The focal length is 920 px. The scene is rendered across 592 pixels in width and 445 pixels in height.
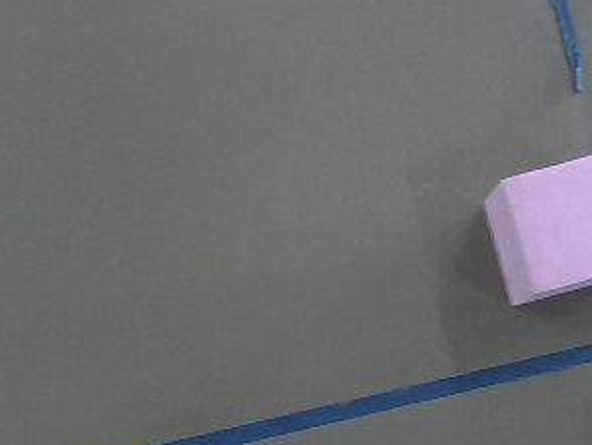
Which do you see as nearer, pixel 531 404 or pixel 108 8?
pixel 531 404

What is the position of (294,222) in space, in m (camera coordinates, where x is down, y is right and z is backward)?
(0.000, -0.001, -0.514)

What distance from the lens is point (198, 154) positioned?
1.719 feet

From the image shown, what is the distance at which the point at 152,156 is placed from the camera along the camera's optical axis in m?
0.525

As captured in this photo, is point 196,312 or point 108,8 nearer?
point 196,312

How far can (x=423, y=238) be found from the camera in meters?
0.509

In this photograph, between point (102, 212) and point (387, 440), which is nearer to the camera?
point (387, 440)

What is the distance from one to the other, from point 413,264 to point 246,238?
9.3 cm

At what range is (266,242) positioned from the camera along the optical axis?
1.682 feet

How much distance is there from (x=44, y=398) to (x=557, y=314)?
27.8 centimetres

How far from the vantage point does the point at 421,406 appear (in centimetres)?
49.1

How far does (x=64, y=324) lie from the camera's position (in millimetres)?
508

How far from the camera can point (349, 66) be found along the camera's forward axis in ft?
1.741

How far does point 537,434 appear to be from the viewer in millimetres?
485

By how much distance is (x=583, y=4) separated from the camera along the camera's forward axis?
1.746ft

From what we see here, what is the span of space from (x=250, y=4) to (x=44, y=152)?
142 millimetres

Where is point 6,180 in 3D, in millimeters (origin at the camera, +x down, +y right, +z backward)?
(-23, -157, -525)

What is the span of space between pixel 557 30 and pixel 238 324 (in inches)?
9.79

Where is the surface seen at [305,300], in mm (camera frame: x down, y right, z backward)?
(42, 6, -505)

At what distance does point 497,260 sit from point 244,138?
0.515 ft

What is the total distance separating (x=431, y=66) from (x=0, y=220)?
0.831 ft
